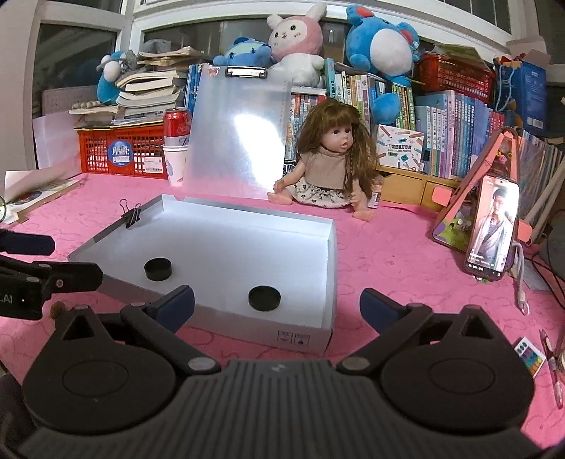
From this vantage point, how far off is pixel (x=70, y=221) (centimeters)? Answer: Roughly 37.7 centimeters.
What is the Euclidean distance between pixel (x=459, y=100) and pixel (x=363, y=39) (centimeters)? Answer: Roughly 28.6 centimeters.
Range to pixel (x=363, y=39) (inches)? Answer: Roughly 19.7 inches.
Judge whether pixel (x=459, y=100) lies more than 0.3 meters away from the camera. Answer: Yes.
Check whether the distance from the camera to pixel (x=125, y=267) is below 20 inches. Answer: Yes.
